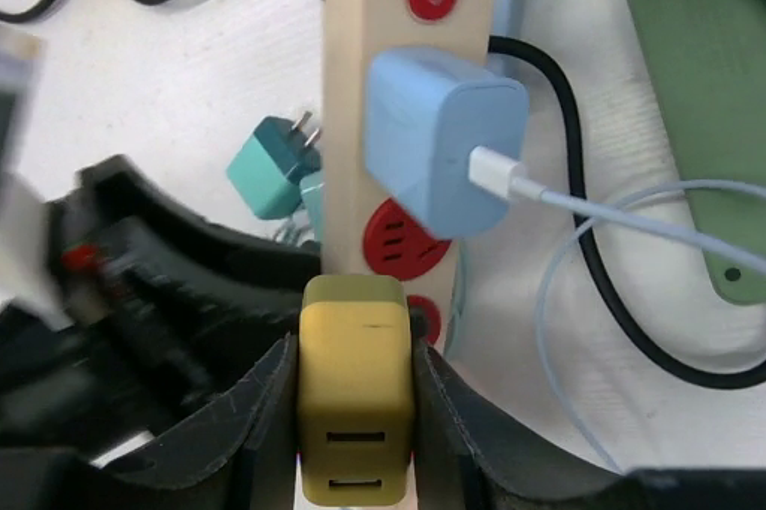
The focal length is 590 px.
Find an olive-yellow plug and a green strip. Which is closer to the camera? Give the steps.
Olive-yellow plug: at (353, 410), depth ~ 12.1 cm
Green strip: at (717, 81), depth ~ 21.9 cm
Depths: 12.1 < 21.9
Closer to the camera: olive-yellow plug
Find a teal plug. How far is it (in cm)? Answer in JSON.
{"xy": [268, 165], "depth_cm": 32.2}
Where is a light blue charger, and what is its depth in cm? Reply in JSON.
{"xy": [440, 141], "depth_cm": 14.5}
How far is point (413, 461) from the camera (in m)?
0.125
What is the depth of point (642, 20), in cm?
22.9
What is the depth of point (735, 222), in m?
0.220
